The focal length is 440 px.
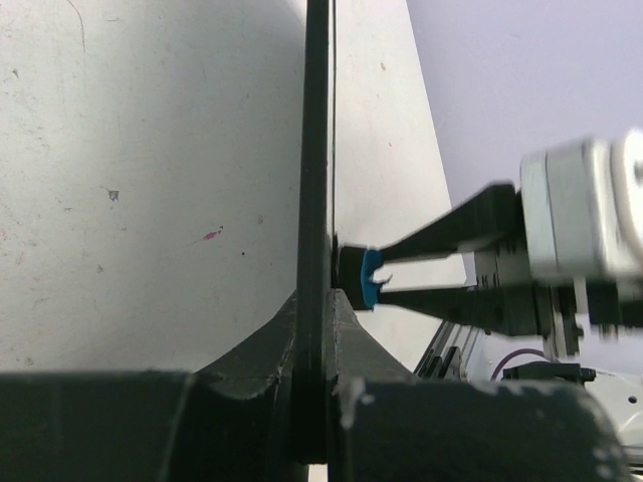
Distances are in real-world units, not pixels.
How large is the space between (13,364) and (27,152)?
72mm

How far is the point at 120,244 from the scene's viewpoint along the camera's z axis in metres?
0.179

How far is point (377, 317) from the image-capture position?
1.242 ft

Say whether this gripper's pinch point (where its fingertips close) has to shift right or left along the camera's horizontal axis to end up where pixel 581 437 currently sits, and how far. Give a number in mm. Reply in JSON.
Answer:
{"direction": "right", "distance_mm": 18}

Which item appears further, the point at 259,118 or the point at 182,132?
the point at 259,118

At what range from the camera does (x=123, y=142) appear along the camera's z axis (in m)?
0.188

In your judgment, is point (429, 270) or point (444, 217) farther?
point (429, 270)

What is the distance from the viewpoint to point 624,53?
0.563 meters

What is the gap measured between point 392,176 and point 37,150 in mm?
360

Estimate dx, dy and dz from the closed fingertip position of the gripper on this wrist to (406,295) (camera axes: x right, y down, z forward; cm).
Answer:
(4.7, 1.1, 8.9)

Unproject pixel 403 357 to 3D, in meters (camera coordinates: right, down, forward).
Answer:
(0.079, 0.113, 0.416)

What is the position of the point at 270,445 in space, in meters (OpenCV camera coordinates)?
(-0.006, 0.026, 0.055)

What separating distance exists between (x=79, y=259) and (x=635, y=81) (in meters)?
0.686

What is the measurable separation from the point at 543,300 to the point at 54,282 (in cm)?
18.6

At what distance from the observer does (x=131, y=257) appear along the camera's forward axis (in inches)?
7.18

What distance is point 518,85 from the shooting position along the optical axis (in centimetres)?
62.8

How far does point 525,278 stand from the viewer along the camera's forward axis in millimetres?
182

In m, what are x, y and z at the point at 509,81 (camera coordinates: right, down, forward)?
(0.279, -0.235, 0.632)

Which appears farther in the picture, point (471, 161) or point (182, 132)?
point (471, 161)

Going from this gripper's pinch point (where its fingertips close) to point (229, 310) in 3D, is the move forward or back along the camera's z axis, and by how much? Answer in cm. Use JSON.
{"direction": "forward", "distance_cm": 7.7}

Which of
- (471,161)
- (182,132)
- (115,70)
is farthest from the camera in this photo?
(471,161)

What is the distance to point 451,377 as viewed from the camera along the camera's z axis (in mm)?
525

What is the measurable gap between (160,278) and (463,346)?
0.510 meters

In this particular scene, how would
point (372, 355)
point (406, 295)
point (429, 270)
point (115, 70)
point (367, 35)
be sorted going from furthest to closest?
point (429, 270)
point (367, 35)
point (406, 295)
point (115, 70)
point (372, 355)

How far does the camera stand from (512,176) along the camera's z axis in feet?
2.161

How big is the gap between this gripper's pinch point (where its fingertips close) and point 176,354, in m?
0.084

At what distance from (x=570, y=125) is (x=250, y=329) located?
0.584 meters
